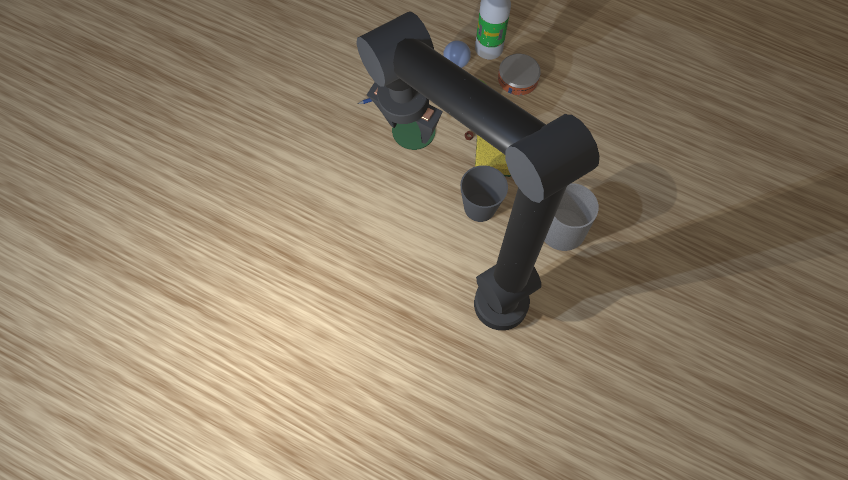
Q1. Quick check: how far is the cup seen at (482,192) from the can seen at (519,74)? Answer in a sentence.
A1. From the cup seen at (482,192) to the can seen at (519,74) it is 0.27 m.

Q2. So how far is the mug seen at (573,214) from the ball seen at (457,53)? Answer in a sentence.
A2. The distance separating the mug seen at (573,214) and the ball seen at (457,53) is roughly 0.41 m.

Q3. Please compute the straight-line distance between point (37,113) and point (602,5). Answer in a sentence.
A3. Point (37,113) and point (602,5) sit about 1.21 m from each other.

Q4. how far away is the mug seen at (573,214) from the camera in this shot
Answer in a sentence.
A4. The mug seen at (573,214) appears at a camera distance of 1.49 m.

